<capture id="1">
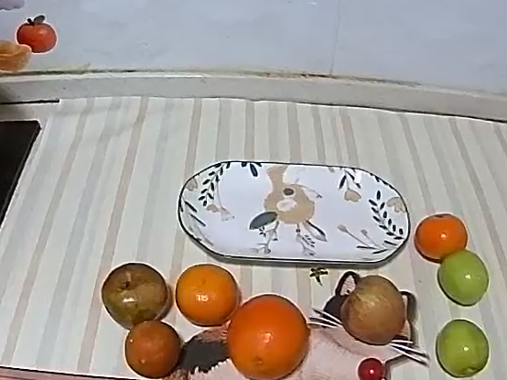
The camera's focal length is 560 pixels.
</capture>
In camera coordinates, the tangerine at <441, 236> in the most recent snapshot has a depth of 60.7 cm.
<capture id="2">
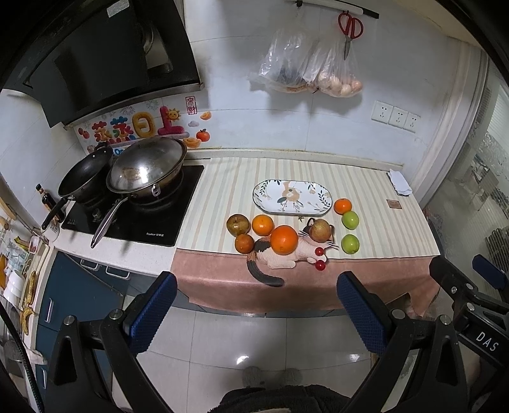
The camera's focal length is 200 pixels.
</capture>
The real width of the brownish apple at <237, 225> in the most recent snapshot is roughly 6.6 cm.
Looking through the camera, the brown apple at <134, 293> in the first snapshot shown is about 55.2 cm away.
